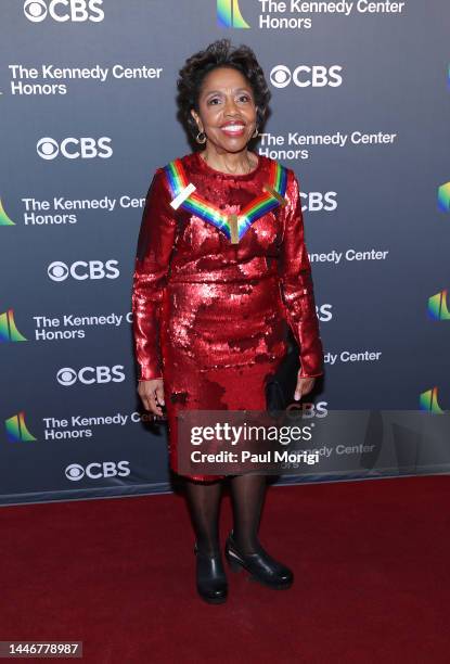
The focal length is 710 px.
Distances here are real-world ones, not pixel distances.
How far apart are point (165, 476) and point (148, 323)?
4.12ft

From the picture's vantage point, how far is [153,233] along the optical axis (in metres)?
2.23

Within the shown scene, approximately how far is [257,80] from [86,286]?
1239 mm

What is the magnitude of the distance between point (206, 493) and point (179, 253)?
2.73 ft

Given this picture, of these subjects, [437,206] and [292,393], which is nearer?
[292,393]

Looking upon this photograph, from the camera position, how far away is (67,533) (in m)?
2.97

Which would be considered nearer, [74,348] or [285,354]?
[285,354]

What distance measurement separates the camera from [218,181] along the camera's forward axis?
2.21 metres

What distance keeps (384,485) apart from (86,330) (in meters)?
1.56

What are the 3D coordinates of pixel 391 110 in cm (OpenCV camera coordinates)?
(71, -94, 303)

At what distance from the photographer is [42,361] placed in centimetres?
312

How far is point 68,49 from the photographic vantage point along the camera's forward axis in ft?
9.14

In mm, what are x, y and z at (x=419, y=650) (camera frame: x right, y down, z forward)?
(612, 1004, 2248)

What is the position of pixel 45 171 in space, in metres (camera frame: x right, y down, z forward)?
(-0.73, -0.65, 2.90)

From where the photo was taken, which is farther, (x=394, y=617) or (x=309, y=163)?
(x=309, y=163)

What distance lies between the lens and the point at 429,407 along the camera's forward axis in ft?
11.3

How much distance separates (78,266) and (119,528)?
1124 millimetres

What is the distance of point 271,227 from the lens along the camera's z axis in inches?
88.9

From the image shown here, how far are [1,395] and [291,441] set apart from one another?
50.4 inches

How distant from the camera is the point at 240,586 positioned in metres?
2.59

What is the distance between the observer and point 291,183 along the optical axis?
230 cm
